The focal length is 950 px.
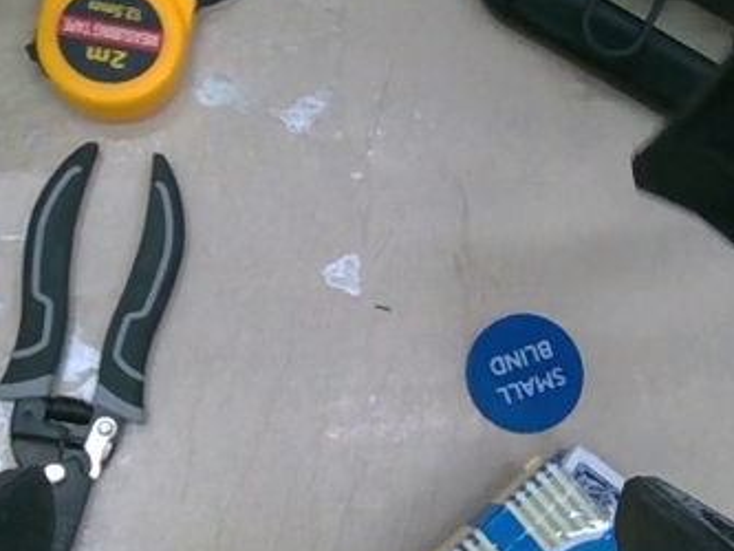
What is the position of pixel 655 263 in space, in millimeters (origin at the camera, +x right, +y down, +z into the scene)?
(124, -5, 409)

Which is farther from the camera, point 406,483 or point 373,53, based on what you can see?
point 373,53

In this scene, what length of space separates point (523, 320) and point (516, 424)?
0.141 feet

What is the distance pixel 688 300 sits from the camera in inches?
16.03

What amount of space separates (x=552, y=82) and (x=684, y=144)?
15.9 cm

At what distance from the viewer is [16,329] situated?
365 millimetres

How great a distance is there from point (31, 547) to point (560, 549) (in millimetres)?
241

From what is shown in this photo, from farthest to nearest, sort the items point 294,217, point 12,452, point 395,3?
point 395,3 > point 294,217 > point 12,452

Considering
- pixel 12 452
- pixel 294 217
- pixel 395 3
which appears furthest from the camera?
pixel 395 3

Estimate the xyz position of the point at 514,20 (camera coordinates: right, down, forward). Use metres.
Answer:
(0.063, -0.108, 0.413)

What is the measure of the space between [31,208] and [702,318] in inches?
11.05

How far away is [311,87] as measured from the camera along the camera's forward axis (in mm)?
403

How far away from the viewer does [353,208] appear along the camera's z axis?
0.40 meters

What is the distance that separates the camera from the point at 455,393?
15.14 inches

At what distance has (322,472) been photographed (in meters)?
0.37

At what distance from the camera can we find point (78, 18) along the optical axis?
374 millimetres

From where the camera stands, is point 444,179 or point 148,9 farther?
point 444,179

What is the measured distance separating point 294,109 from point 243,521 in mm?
169

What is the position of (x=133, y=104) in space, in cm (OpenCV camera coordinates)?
(-9.1, -6.6, 37.6)

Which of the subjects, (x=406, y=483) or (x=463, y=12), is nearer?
(x=406, y=483)

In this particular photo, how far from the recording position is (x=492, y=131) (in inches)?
16.16

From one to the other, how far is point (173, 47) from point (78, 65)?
0.04m

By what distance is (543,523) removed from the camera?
0.34m
